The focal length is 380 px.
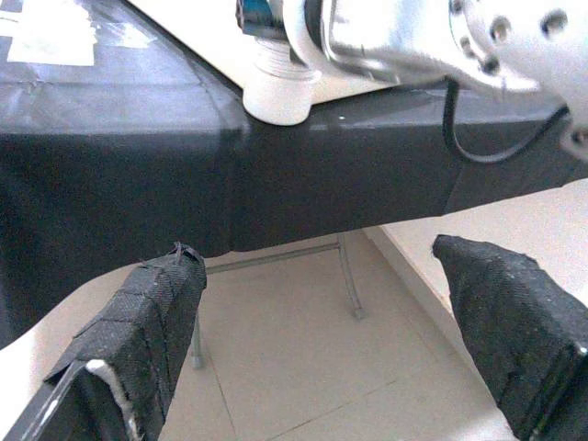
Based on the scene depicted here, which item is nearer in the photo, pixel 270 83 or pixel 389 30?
pixel 389 30

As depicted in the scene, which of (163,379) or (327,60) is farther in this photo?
(327,60)

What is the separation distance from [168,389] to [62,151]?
0.664ft

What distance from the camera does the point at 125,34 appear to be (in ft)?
1.165

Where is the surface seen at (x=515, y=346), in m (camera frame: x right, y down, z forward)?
(0.041, 0.023, 0.070)

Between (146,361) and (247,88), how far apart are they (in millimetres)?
244

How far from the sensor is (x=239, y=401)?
802 mm

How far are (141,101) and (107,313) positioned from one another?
0.239 m

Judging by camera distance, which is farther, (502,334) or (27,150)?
(27,150)

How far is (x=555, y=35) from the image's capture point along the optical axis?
10.1 cm

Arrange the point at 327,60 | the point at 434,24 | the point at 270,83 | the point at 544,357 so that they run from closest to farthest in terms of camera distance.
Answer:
the point at 544,357, the point at 434,24, the point at 327,60, the point at 270,83

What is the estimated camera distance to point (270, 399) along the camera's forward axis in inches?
32.16

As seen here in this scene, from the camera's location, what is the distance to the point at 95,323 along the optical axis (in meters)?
0.065

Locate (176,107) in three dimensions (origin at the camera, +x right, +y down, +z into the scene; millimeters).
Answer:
(-89, -84, 274)

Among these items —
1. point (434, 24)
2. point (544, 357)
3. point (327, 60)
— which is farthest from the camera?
point (327, 60)

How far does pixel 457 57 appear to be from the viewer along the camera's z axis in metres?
0.131

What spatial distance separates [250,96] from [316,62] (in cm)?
9.6

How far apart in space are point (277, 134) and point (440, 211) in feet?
0.811

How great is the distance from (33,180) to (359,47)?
20.1cm

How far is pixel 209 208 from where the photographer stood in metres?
0.289

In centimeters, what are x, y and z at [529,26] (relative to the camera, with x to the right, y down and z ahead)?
(6.5, -5.5, 10.5)

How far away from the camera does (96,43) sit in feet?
1.073

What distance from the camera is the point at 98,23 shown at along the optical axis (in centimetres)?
36.3
